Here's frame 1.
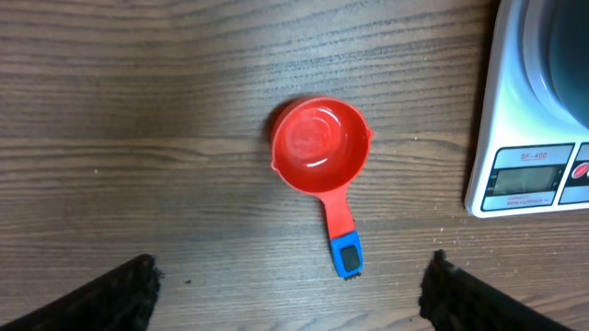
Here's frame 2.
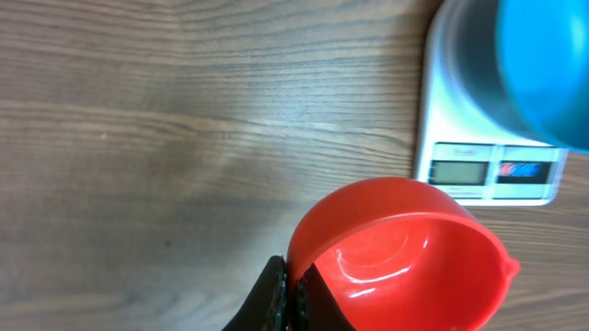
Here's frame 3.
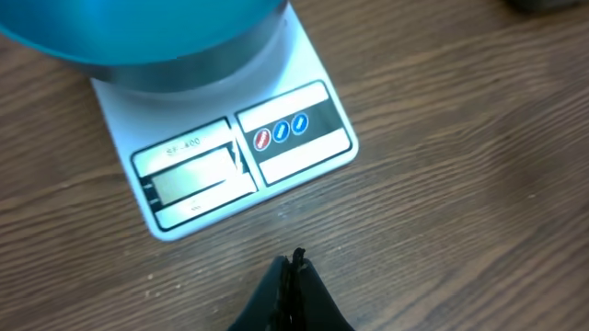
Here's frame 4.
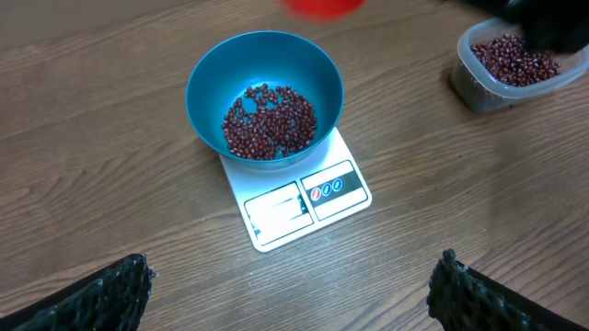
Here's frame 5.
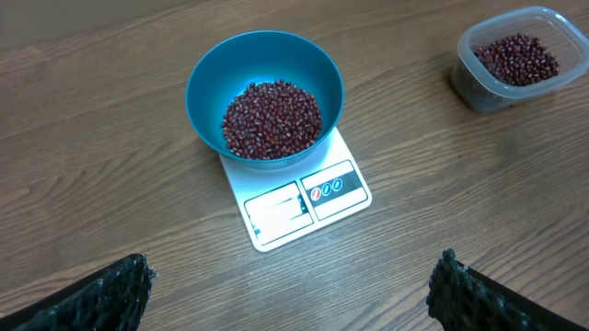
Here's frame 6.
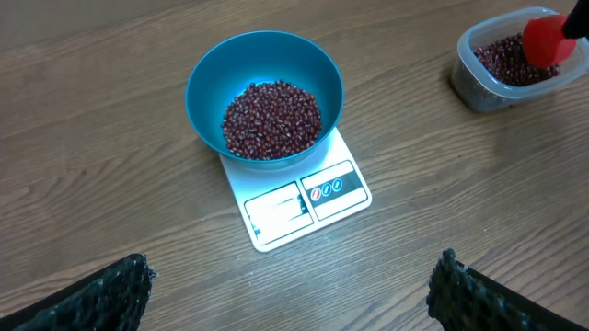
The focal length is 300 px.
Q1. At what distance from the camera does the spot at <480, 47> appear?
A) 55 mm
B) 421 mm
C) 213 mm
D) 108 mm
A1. B) 421 mm

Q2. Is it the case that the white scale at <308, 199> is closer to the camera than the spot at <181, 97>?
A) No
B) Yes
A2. B) Yes

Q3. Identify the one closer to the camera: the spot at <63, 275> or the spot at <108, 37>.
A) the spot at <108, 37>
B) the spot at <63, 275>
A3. B) the spot at <63, 275>

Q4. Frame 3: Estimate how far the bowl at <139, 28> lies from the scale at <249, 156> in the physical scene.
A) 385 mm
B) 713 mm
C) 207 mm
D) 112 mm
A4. D) 112 mm

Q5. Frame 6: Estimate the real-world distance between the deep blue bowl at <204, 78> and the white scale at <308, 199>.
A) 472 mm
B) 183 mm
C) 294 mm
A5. B) 183 mm

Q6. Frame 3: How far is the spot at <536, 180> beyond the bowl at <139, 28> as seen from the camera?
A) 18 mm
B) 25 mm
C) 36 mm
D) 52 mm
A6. C) 36 mm

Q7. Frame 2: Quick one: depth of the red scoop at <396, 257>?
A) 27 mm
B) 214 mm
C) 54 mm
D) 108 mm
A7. D) 108 mm

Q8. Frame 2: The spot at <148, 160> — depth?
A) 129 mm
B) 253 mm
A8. B) 253 mm

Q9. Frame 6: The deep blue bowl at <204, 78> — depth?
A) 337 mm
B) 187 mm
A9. A) 337 mm

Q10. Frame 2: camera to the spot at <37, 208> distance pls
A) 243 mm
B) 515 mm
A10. A) 243 mm

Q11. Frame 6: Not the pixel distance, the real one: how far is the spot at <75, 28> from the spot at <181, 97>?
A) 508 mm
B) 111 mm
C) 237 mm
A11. C) 237 mm

